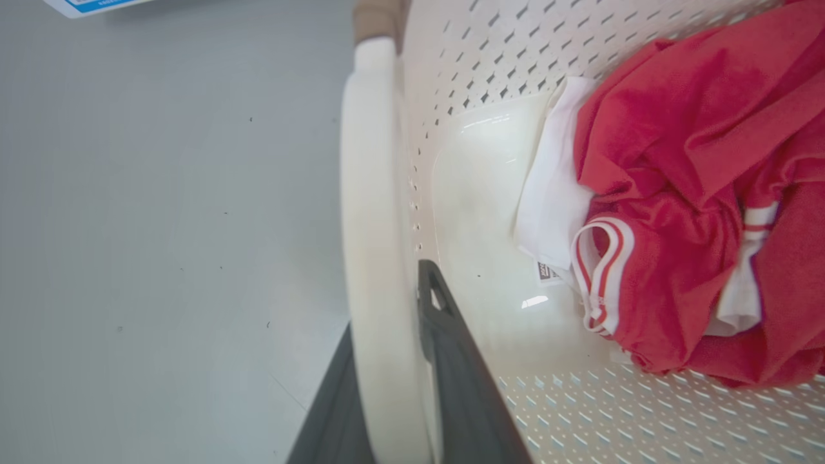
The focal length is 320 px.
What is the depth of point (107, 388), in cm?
20.9
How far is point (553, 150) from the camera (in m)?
0.20
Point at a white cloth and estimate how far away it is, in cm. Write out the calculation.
Location: (554, 203)
Edge pixels: (541, 262), (584, 78)
Size in pixels = √((584 − 541)² + (262 − 78)²) = 189 px
Real size ≈ 11.7 cm
Depth = focal length × real size / size in pixels = 320 × 11.7 / 189 = 19.8 cm
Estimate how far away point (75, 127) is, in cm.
20.4
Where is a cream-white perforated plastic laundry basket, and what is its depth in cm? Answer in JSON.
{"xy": [445, 104], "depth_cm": 17.2}
